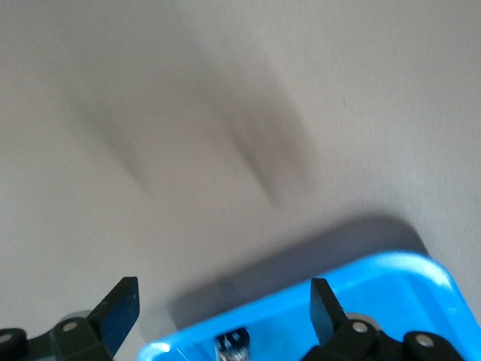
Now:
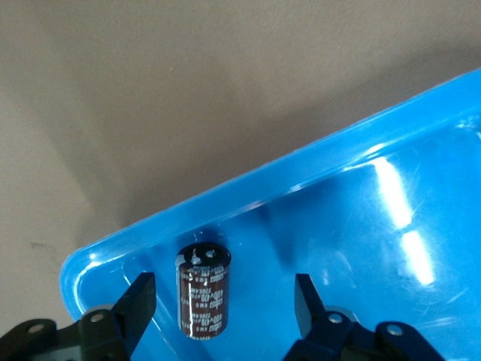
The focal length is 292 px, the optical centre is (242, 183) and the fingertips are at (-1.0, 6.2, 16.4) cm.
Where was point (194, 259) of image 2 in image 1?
[226, 343]
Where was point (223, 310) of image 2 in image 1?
out of view
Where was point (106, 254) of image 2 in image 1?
[169, 345]
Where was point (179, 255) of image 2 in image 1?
[216, 340]
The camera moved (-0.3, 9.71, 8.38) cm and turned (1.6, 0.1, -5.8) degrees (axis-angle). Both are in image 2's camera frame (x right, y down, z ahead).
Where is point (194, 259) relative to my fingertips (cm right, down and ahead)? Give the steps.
Same point in image 1: (226, 343)
Lens distortion: small
Without the rotation = (226, 343) rotated by (-1.6, -0.1, 5.8) degrees = (208, 351)
Parallax in y = 351 - 259 = 92 px
Pixels from centre = 351 - 183 = 168 px
Depth = (focal length × move down - pixels from centre × move ahead) / parallax = (292 × 9.71 - 168 × 8.38) / 92 = (2835.32 - 1407.84) / 92 = 1427.48 / 92 = 15.5 cm
Right of the camera = (x - centre x) × depth / focal length = (194 - 242) × 15.5 / 292 = -2.5 cm
Down from the camera = (y - centre y) × depth / focal length = (259 - 183) × 15.5 / 292 = 4.0 cm
Offset = (right, down, depth) - fingertips = (-2.5, 4.0, 15.5) - (-1.0, 6.2, 16.4) = (-1.5, -2.2, -0.9) cm
Would the fingertips close on that exact spot? no
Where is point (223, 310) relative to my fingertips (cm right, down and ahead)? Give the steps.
Same point in image 1: out of view, so can't triangulate
Depth ≈ 16.1 cm
Right of the camera = (x - centre x) × depth / focal length = (223 - 242) × 16.1 / 292 = -1.0 cm
Down from the camera = (y - centre y) × depth / focal length = (310 - 183) × 16.1 / 292 = 7.0 cm
Offset = (right, down, depth) - fingertips = (-1.0, 7.0, 16.1) - (-1.0, 6.2, 16.4) = (0.0, 0.8, -0.3) cm
Would the fingertips close on that exact spot? yes
